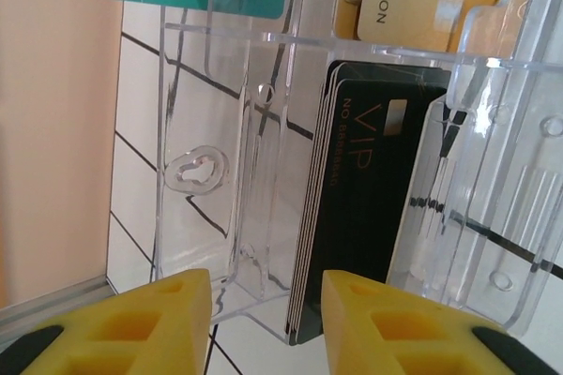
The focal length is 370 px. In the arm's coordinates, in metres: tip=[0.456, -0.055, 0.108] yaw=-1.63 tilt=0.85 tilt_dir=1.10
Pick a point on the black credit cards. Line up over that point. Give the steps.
Black credit cards: pixel (366, 197)
Going straight down, the gripper lands at: (331, 255)
Offset right in the picture: about 0.004 m
Offset up in the picture: about 0.016 m
Picture right, in the arm's axes = (cos(yaw), sin(yaw)) = (cos(-1.63), sin(-1.63)) = (-0.059, -0.998)
Picture up, in the arm's axes = (-sin(yaw), cos(yaw)) = (0.998, -0.059)
Move = offset right * picture right + offset up * picture up = 0.004 * (-0.059, -0.998) + 0.016 * (0.998, -0.059) = (0.016, -0.005) m
New position = tip + move = (0.456, -0.055) + (0.016, -0.005) = (0.472, -0.060) m
Length of the move = sqrt(0.016^2 + (-0.005)^2) = 0.017 m
Lined up before the move (within 0.02 m)? 0.017 < 0.02, so yes
